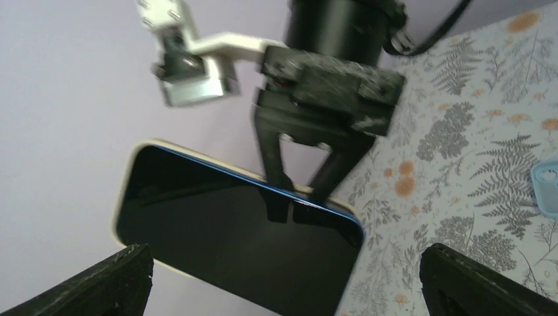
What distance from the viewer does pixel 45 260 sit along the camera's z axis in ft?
1.277

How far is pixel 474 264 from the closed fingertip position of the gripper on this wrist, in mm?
54

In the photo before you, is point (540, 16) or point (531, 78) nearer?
point (531, 78)

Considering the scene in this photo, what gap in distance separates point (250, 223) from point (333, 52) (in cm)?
10.6

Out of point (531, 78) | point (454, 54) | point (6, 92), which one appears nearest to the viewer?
point (6, 92)

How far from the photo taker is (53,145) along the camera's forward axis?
38.9 centimetres

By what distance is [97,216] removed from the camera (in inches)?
16.48

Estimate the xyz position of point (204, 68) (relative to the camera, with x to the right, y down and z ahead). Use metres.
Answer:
(-0.041, -0.049, 0.155)

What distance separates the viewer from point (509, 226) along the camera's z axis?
1.210 feet

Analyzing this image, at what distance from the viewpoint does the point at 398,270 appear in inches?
17.78

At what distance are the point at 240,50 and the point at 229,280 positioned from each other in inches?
5.45

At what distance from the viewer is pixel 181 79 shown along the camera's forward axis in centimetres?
15.7

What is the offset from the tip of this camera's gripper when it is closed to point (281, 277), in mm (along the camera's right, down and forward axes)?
(-1, 39, 80)

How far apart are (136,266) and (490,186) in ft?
1.570

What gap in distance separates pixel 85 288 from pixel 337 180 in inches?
4.91

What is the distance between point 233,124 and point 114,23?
0.780 feet

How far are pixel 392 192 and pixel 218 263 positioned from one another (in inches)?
17.26

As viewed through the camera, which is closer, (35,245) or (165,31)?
(165,31)

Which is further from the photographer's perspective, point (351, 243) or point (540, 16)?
point (540, 16)

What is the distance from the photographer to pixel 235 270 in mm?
178

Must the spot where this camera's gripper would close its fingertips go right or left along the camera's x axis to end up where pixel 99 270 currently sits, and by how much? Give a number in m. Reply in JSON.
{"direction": "left", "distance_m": 0.048}

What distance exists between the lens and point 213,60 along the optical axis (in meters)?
0.155

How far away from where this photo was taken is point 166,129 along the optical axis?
465mm

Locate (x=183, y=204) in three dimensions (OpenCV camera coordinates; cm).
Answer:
(-5.9, 2.9, 17.4)

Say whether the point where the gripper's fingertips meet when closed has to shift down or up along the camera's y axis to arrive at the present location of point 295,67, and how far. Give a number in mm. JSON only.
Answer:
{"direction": "up", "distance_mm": 72}

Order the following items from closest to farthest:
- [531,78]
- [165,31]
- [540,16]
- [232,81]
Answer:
[165,31]
[232,81]
[531,78]
[540,16]

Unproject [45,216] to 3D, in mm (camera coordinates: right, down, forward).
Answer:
(-323, 82, 387)
